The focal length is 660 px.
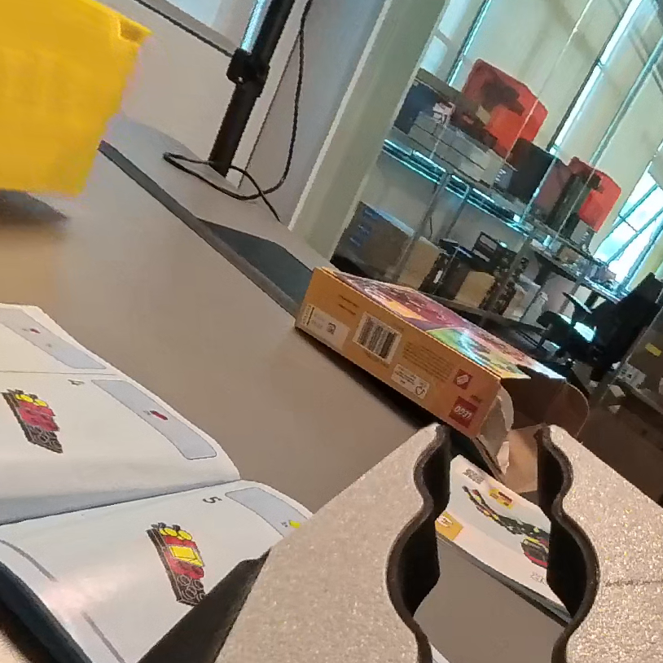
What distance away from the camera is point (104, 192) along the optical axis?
57.1 centimetres

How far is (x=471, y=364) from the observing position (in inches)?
16.11

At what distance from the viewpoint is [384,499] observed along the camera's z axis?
106 mm

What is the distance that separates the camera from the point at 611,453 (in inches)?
105.26

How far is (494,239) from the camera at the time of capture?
15.464 ft

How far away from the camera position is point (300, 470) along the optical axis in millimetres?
310
